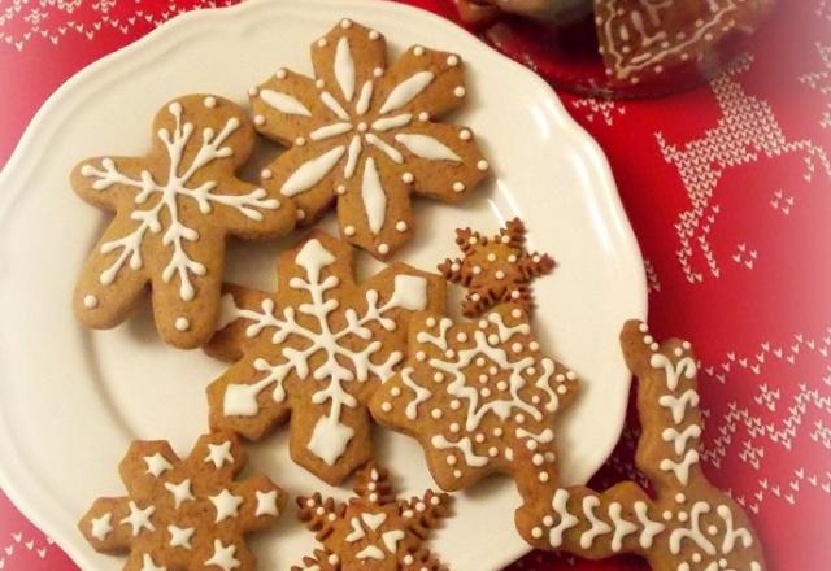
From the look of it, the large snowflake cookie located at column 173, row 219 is 53 cm from the camera.
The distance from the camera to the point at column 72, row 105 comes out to 56 cm.
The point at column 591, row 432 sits 52 cm from the camera.
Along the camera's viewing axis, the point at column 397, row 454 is 53 cm out.
